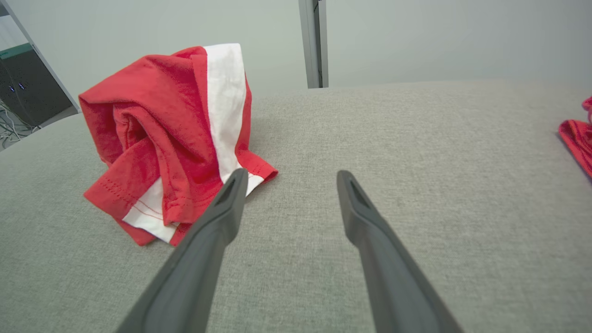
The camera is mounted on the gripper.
Checking: how far is the spot at pixel <372, 257> from my camera right now in millimeters? No need to be exact. Answer: 70
Out of the spot at pixel <315, 75> and the spot at pixel <262, 212>, which is closer in? Answer: spot at pixel <262, 212>
Is the spot at pixel <286, 24> at less than 460 mm from the camera? Write 1 for yes and 0 for no. Answer: 0
Depth reading at the spot at pixel <57, 305> in millimeters? No need to be exact. Answer: 146
Tell me the distance between the camera and the spot at pixel <376, 166>. Report lengths in millimeters. No need to be exact. Answer: 205
